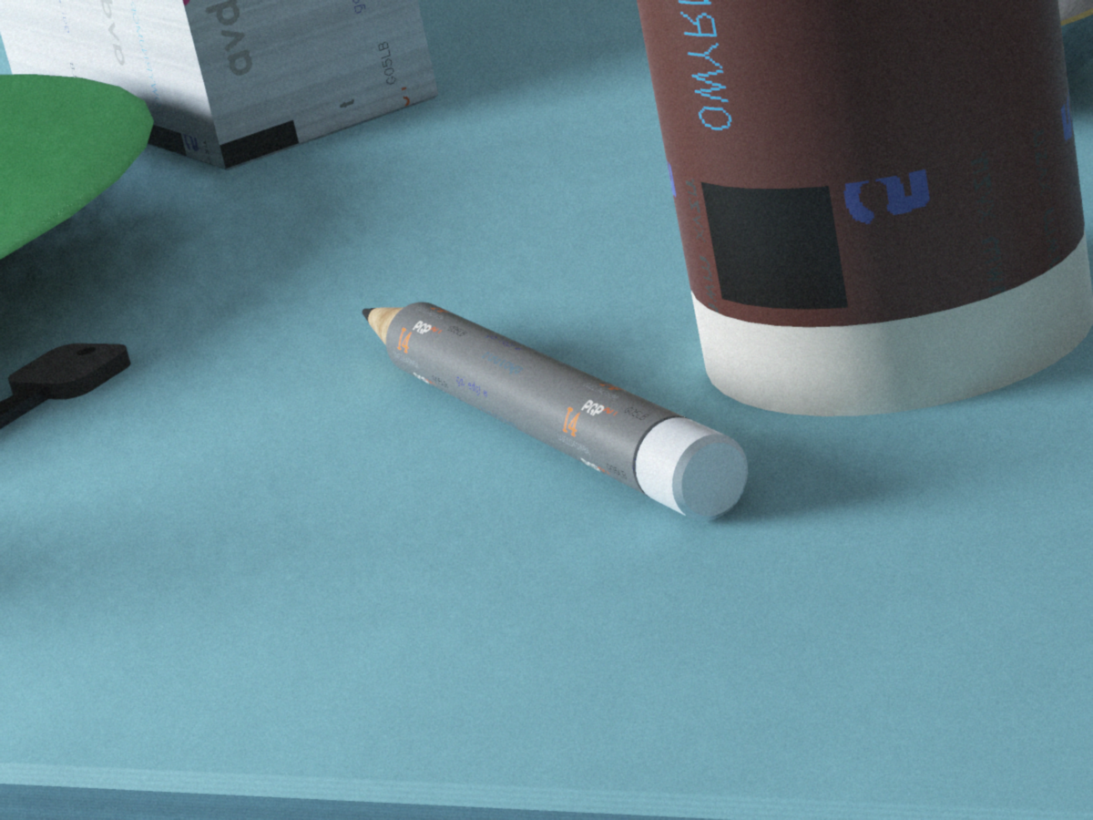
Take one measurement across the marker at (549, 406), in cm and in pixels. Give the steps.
Actual size ≈ 1.3 cm
Endpoints: (534, 437), (570, 365)
Size in pixels = √((570 − 534)² + (437 − 365)²) = 80 px
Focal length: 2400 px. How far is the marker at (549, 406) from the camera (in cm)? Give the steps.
Depth = focal length × actual size ÷ size in pixels = 2400 × 1.3 ÷ 80 = 39.0 cm
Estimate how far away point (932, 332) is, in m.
0.364
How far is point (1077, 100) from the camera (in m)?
0.499
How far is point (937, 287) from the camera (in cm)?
36.1
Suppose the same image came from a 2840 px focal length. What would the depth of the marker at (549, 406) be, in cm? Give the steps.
Depth = focal length × actual size ÷ size in pixels = 2840 × 1.3 ÷ 80 = 46.1 cm
